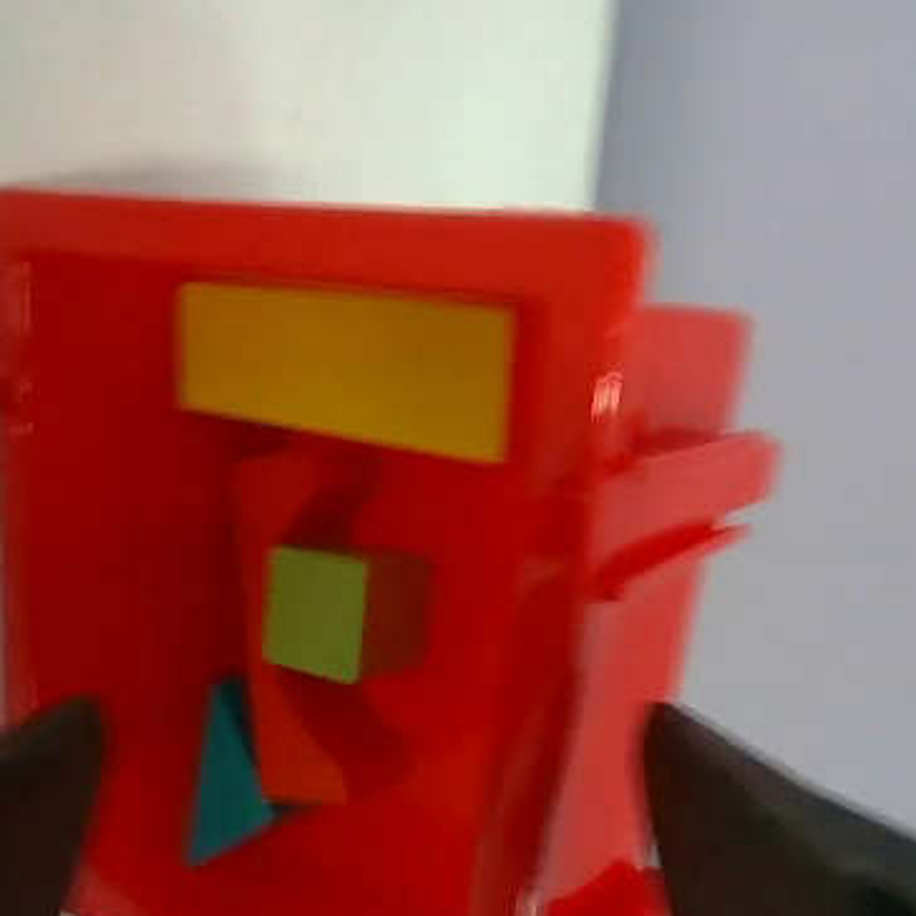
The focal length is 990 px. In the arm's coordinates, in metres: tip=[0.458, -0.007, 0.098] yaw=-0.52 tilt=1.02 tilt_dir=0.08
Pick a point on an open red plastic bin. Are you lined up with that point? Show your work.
Open red plastic bin: pixel (81, 504)
Where the gripper would land if lowered vertically: (366, 723)
Gap right in the picture ~ 0.002 m
Gap up in the picture ~ 0.022 m
Picture right, in the arm's axes = (cos(yaw), sin(yaw)) = (cos(-0.52), sin(-0.52)) = (0.868, -0.497)
Picture up, in the arm's axes = (-sin(yaw), cos(yaw)) = (0.497, 0.868)
Move = gap right * picture right + gap up * picture up = 0.002 * (0.868, -0.497) + 0.022 * (0.497, 0.868) = (0.013, 0.018) m
Goal = tip + move = (0.458, -0.007) + (0.013, 0.018) = (0.471, 0.011) m
Distance to move = sqrt(0.013**2 + 0.018**2) = 0.022 m
Lined up (within 0.02 m)? 0.022 >= 0.02, so no
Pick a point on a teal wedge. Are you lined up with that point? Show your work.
Teal wedge: pixel (225, 786)
Where the gripper would land if lowered vertically: (366, 723)
Gap right in the picture ~ 0.022 m (measured in the arm's xy plane; from this camera angle, the point appears left of the landing spot)
Gap up in the picture ~ -0.045 m
Picture right, in the arm's axes = (cos(yaw), sin(yaw)) = (cos(-0.52), sin(-0.52)) = (0.868, -0.497)
Picture up, in the arm's axes = (-sin(yaw), cos(yaw)) = (0.497, 0.868)
Move = gap right * picture right + gap up * picture up = 0.022 * (0.868, -0.497) + (-0.045) * (0.497, 0.868) = (-0.003, -0.050) m
Goal = tip + move = (0.458, -0.007) + (-0.003, -0.050) = (0.455, -0.057) m
Distance to move = sqrt((-0.003)**2 + (-0.050)**2) = 0.050 m
Lined up (within 0.02 m)? 0.050 >= 0.02, so no
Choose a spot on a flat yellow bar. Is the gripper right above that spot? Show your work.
Flat yellow bar: pixel (346, 371)
Where the gripper would land if lowered vertically: (366, 723)
Gap right in the picture ~ 0.004 m
Gap up in the picture ~ 0.052 m
Picture right, in the arm's axes = (cos(yaw), sin(yaw)) = (cos(-0.52), sin(-0.52)) = (0.868, -0.497)
Picture up, in the arm's axes = (-sin(yaw), cos(yaw)) = (0.497, 0.868)
Move = gap right * picture right + gap up * picture up = 0.004 * (0.868, -0.497) + 0.052 * (0.497, 0.868) = (0.029, 0.043) m
Goal = tip + move = (0.458, -0.007) + (0.029, 0.043) = (0.487, 0.036) m
Distance to move = sqrt(0.029**2 + 0.043**2) = 0.052 m
Lined up (within 0.02 m)? 0.052 >= 0.02, so no
